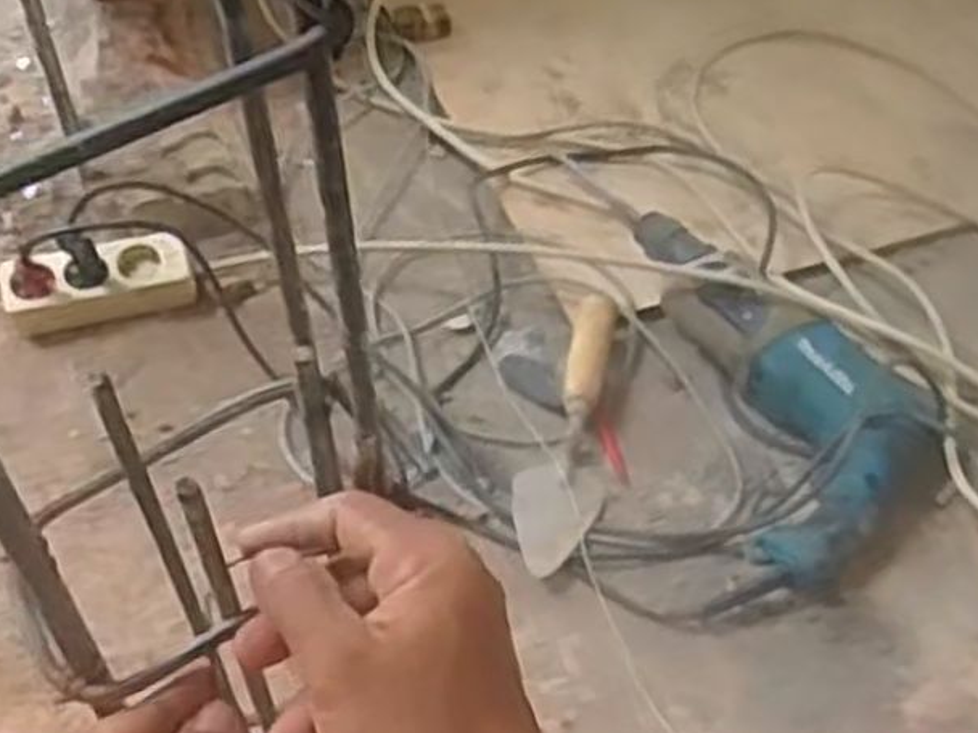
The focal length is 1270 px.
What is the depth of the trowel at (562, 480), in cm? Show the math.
Edge pixels: (619, 311), (529, 572)
Actual span ≈ 22.7 cm
Span in the image = √((619 − 529)² + (572 − 311)²) = 276 px
Depth = focal length × actual span ÷ span in the image = 1270 × 22.7 ÷ 276 = 104.5 cm
